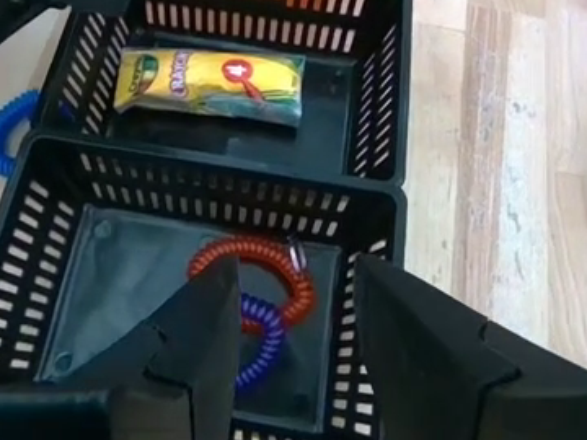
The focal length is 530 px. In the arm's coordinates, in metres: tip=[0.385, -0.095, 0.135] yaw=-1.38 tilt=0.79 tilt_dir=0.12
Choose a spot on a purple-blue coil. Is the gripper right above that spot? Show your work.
Purple-blue coil: at (261, 338)
Spot straight below the gripper: (247, 354)
Offset right in the image ≈ 0.005 m
Offset up in the image ≈ 0.006 m
Image right, in the arm's axes = (cos(yaw), sin(yaw)) = (cos(-1.38), sin(-1.38)) = (0.190, -0.982)
Image up, in the arm's axes = (-sin(yaw), cos(yaw)) = (0.982, 0.190)
Move = offset right × image right + offset up × image up = 0.005 × (0.190, -0.982) + 0.006 × (0.982, 0.190) = (0.007, -0.004) m
New position = tip + move = (0.385, -0.095) + (0.007, -0.004) = (0.392, -0.099) m
Length of the move = √(0.007² + (-0.004)²) = 0.008 m
Lined up (within 0.02 m)? 0.008 < 0.02, so yes
